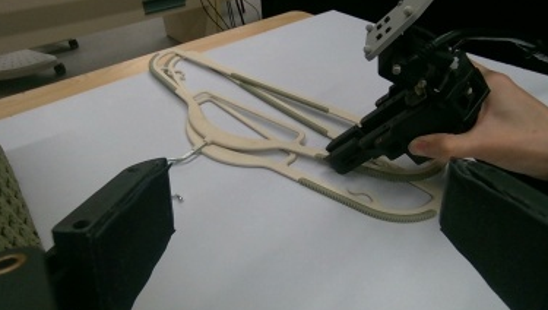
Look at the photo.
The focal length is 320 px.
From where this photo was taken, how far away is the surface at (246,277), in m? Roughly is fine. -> 0.22 m
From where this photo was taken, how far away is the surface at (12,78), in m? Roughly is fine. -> 1.61 m
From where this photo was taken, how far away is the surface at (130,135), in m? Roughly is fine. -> 0.34 m
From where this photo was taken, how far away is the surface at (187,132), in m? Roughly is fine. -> 0.34 m
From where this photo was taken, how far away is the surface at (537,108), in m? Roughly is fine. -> 0.24 m
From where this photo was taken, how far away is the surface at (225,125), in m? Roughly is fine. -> 0.36 m
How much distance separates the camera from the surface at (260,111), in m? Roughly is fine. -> 0.38 m
